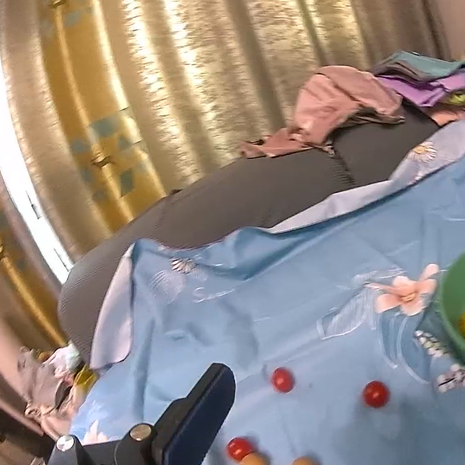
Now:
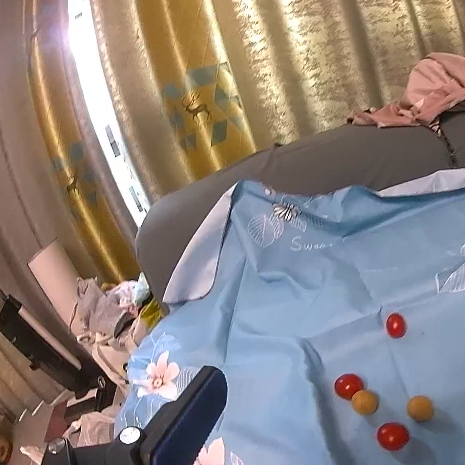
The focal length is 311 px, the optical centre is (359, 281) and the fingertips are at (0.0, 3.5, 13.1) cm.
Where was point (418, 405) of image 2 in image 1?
out of view
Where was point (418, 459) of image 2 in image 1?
out of view
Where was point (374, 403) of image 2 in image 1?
out of view
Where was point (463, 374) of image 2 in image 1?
[350, 429]
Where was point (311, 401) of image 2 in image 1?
out of view
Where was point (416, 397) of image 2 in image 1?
[301, 457]
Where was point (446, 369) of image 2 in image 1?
[333, 424]
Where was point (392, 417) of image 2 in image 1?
out of view
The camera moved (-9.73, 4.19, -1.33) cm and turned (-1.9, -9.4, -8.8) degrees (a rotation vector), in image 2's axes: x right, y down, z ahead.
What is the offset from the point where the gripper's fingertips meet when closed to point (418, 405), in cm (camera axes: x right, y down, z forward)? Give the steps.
Match in image 1: out of view, so can't triangulate
Depth by eye ≈ 27.9 cm
Right of the camera ≈ 5.7 cm
Down from the camera ≈ 12.0 cm
From the fingertips = (right, down, depth) − fingertips = (5.7, 12.0, 27.9) − (0.0, 3.5, 13.1) = (5.7, 8.5, 14.8) cm
Between the fingers? no
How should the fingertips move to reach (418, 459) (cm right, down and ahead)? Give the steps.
Match in image 1: out of view, so can't triangulate
Depth by eye ≈ 25.1 cm
Right of the camera ≈ 5.5 cm
Down from the camera ≈ 16.7 cm
From the fingertips = (right, down, depth) − fingertips = (5.5, 16.7, 25.1) − (0.0, 3.5, 13.1) = (5.5, 13.2, 12.0) cm
Between the fingers? no
